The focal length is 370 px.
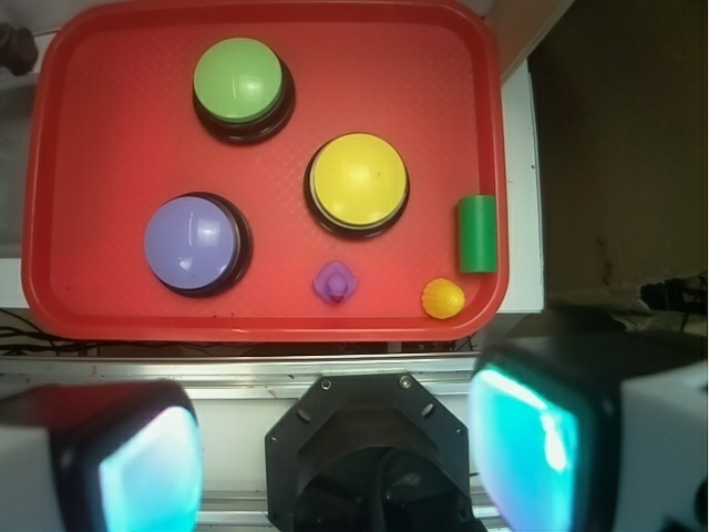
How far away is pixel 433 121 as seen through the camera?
31.8 centimetres

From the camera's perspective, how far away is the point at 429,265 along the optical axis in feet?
1.018

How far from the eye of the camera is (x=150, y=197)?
307mm

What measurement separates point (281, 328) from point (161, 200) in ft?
0.495

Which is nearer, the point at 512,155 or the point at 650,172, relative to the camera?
the point at 650,172

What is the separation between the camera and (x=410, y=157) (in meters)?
0.315

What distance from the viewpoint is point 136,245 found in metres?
0.304

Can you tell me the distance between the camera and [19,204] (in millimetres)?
306

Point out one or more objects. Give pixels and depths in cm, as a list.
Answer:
- tray [112, 316]: 30.0 cm
- purple button [191, 243]: 27.3 cm
- purple duck [335, 283]: 28.5 cm
- corn toy [443, 297]: 29.7 cm

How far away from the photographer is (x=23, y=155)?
311 millimetres

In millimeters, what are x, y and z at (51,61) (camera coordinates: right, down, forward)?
(-262, -193, 304)

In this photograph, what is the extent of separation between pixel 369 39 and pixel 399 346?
272 millimetres

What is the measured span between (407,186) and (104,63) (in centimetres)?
29.6

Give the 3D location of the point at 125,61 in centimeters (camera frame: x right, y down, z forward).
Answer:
(-19.2, -19.1, 31.4)

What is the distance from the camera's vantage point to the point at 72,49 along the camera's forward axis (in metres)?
0.313
